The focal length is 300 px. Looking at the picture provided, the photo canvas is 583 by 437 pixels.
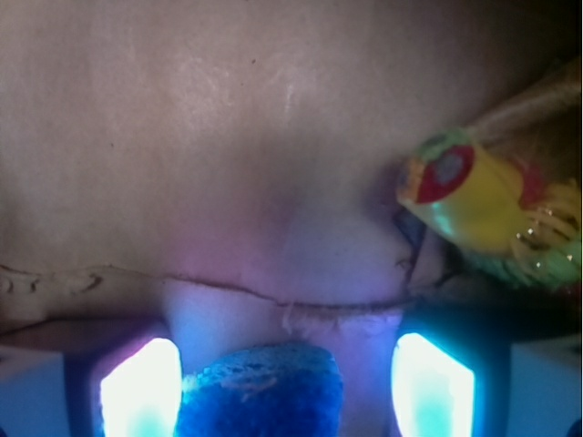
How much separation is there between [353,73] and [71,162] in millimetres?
84

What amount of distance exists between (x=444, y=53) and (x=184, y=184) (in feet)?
0.269

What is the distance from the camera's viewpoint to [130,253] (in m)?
0.095

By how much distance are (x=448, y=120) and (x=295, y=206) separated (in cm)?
4.9

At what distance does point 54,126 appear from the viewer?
81mm

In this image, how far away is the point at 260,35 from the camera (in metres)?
0.078

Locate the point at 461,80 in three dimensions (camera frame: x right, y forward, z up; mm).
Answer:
(51, 79, 39)

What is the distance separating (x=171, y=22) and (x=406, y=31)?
6.3 cm

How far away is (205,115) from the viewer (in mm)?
85

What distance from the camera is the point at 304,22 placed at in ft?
0.250

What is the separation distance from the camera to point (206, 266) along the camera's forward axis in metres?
0.094

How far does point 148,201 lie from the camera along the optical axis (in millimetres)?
91

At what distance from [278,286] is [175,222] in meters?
0.037

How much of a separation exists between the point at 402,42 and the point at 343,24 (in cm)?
1.6

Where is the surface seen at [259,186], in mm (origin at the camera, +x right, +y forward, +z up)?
(-5, 89, 11)

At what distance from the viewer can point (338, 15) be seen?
7.6cm

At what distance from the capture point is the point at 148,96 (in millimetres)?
82

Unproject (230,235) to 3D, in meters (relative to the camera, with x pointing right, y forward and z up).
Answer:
(-0.014, 0.093, -0.004)
